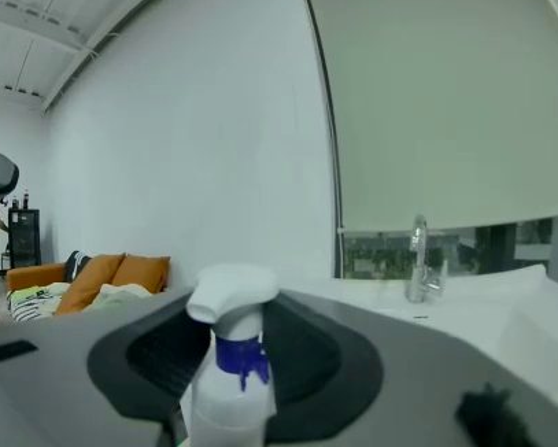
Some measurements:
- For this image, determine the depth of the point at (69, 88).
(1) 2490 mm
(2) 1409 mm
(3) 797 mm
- 2
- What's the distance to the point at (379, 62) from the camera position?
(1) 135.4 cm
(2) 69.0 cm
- 2
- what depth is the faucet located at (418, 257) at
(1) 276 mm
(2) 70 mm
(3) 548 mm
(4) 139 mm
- 3
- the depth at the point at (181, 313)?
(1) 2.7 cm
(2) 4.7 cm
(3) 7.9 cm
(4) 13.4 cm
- 3
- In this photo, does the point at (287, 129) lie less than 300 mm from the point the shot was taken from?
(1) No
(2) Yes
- 1
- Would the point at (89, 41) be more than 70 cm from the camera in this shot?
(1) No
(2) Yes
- 2
